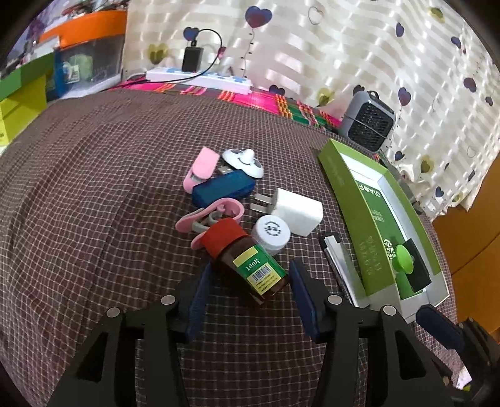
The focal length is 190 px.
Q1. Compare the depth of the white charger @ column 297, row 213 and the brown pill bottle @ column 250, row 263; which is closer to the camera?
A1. Looks like the brown pill bottle.

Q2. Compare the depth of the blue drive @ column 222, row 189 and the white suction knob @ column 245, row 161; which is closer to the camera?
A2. Looks like the blue drive.

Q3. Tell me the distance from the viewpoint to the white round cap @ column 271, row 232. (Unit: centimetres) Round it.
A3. Maybe 13 centimetres.

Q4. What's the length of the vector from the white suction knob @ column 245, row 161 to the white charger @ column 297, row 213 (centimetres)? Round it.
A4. It's about 7 centimetres.

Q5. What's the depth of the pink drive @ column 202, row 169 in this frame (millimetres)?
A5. It's 145 millimetres away.

